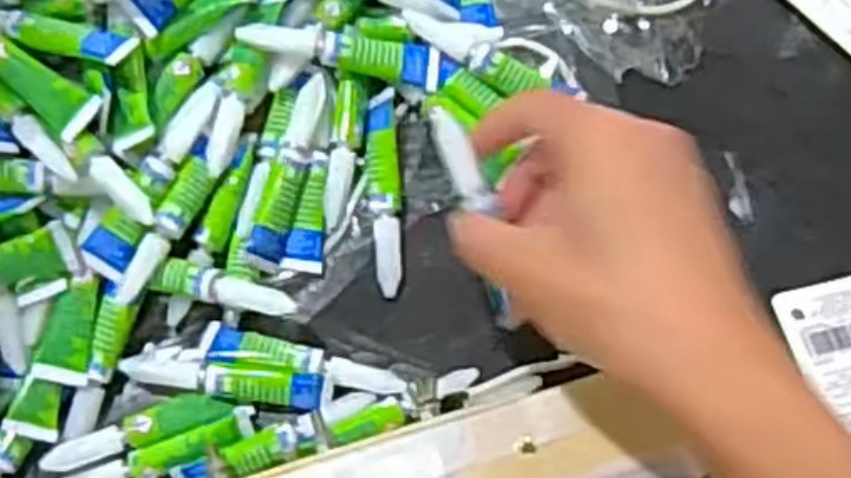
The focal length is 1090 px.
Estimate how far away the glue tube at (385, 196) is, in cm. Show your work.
Edges: (381, 94), (384, 297)
True size: about 8.3 cm
Size in pixels = sqrt((384 - 381)^2 + (297 - 94)^2) = 203 px
Depth = focal length * true size / size in pixels = 1090 * 8.3 / 203 = 44.6 cm
